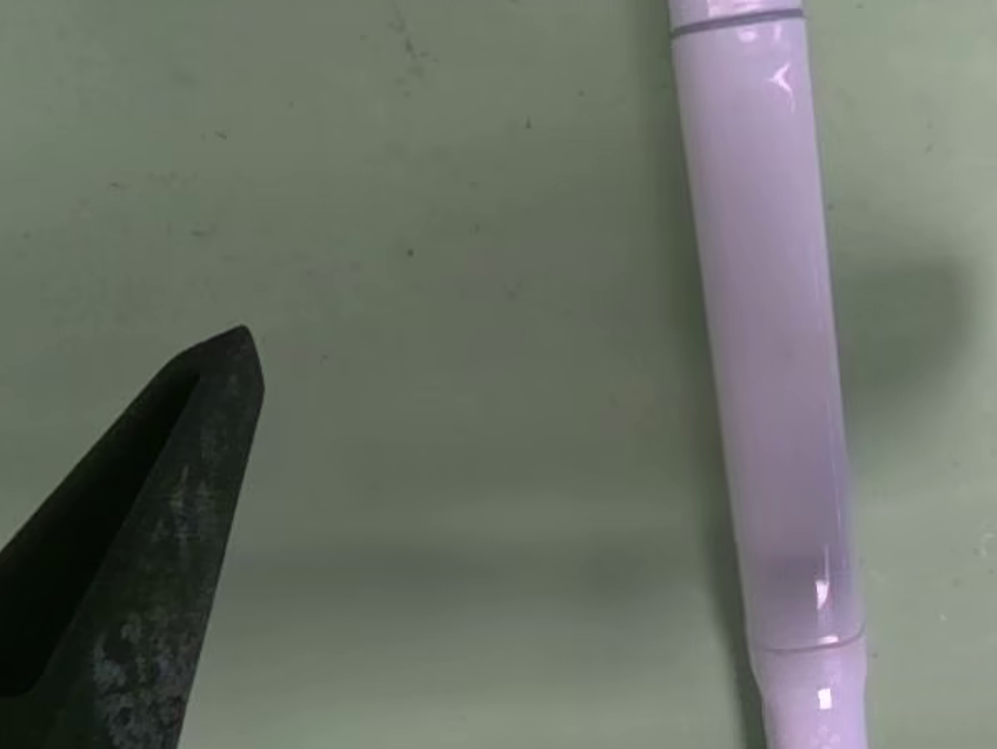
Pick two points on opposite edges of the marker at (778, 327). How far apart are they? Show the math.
Physical size ~ 1.6 cm
Edge pixels: (709, 334), (833, 322)
Apparent size = sqrt((833 - 709)**2 + (334 - 322)**2) = 125 px
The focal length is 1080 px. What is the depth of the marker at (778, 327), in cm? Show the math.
Depth = focal length * physical size / apparent size = 1080 * 1.6 / 125 = 13.8 cm
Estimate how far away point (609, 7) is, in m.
0.14
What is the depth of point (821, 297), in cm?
13.8
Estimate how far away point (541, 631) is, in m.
0.16
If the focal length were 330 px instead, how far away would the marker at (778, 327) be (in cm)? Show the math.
Depth = focal length * physical size / apparent size = 330 * 1.6 / 125 = 4.2 cm
